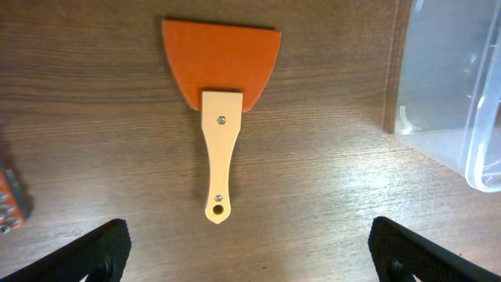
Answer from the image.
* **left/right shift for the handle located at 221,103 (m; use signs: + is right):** -0.024
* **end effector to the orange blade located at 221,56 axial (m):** 0.149
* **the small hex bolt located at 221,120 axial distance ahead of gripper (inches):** 5.2
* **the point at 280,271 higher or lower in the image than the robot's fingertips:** lower
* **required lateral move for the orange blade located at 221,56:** left
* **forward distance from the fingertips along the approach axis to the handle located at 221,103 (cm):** 13.5
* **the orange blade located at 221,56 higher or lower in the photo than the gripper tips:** higher
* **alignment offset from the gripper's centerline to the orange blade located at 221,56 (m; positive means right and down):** -0.024, -0.043
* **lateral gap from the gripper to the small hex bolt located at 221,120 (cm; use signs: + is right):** -2.4
